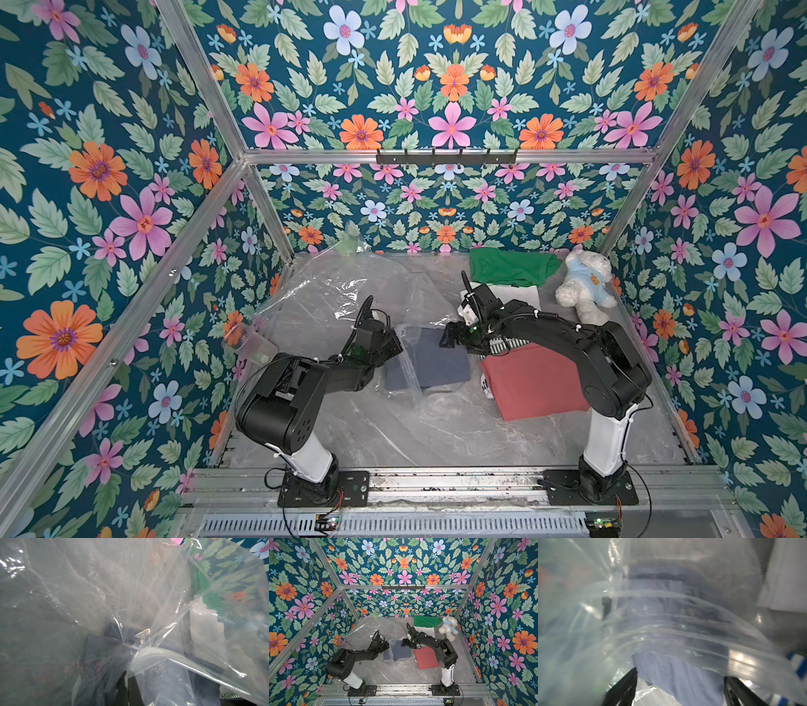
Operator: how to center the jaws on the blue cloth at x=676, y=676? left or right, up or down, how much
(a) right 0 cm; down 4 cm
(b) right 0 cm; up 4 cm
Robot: a
